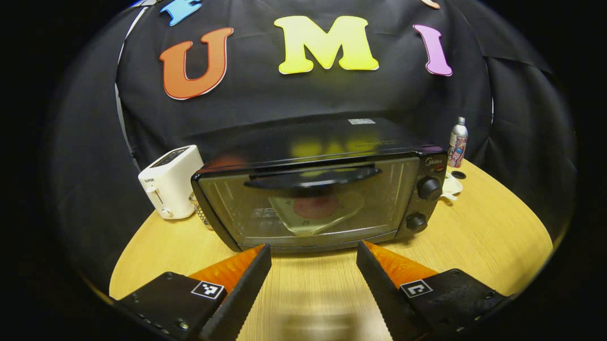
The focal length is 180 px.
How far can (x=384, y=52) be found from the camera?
45.5 centimetres

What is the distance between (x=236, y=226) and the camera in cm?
23.2

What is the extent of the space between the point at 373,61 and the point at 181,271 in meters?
0.82

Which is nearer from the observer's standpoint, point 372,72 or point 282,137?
point 282,137

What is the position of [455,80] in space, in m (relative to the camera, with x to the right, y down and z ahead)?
(0.635, -0.440, 0.466)

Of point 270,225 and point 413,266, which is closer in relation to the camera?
point 413,266

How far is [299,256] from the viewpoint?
27.1 cm

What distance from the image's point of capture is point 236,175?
19.0cm

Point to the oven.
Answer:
(317, 190)

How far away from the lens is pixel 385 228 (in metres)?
0.24

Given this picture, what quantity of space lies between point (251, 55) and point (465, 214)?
0.77m

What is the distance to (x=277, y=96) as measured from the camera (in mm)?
503

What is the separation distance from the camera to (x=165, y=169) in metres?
0.31

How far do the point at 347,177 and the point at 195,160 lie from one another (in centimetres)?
44.1

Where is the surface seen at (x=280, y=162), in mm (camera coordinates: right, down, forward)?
(-24, -10, 191)

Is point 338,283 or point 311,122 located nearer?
point 338,283

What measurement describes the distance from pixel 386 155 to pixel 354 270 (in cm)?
19.9

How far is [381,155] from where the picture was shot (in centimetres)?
17.9
